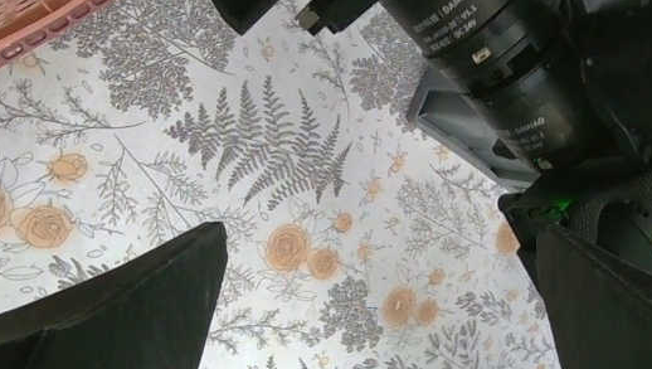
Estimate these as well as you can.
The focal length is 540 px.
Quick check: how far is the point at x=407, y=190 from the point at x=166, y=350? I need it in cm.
Approximately 41.8 cm

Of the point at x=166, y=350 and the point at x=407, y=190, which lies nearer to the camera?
The point at x=166, y=350

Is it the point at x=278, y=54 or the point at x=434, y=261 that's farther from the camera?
The point at x=434, y=261

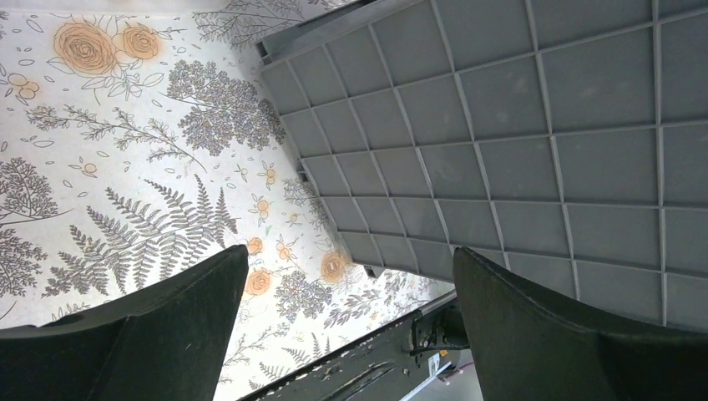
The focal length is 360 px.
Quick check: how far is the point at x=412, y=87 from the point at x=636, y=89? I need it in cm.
Approximately 13.4 cm

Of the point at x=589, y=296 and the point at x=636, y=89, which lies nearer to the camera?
The point at x=636, y=89

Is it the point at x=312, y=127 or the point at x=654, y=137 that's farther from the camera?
The point at x=312, y=127

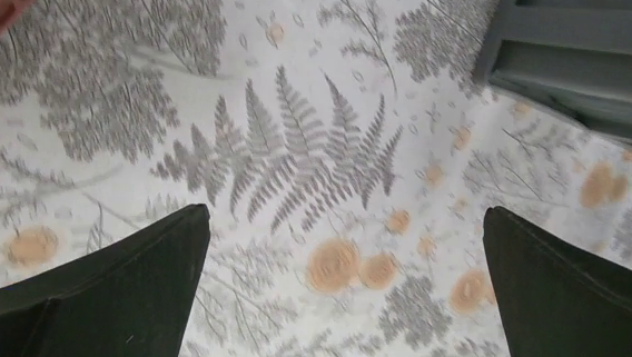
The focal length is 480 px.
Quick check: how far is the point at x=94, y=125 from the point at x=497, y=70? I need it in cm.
Approximately 25.4 cm

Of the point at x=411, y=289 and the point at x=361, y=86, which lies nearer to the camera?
The point at x=361, y=86

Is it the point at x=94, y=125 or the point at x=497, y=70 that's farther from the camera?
The point at x=497, y=70

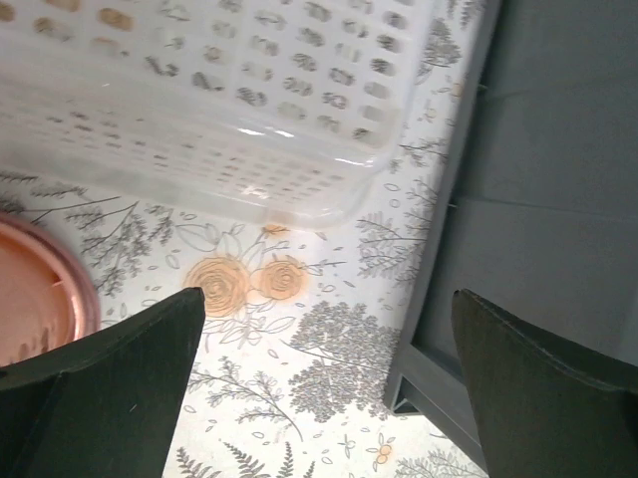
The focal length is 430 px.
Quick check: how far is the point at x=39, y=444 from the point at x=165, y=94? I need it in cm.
Approximately 11.5 cm

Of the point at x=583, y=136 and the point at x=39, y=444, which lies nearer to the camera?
The point at x=39, y=444

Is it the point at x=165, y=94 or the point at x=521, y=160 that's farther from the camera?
The point at x=521, y=160

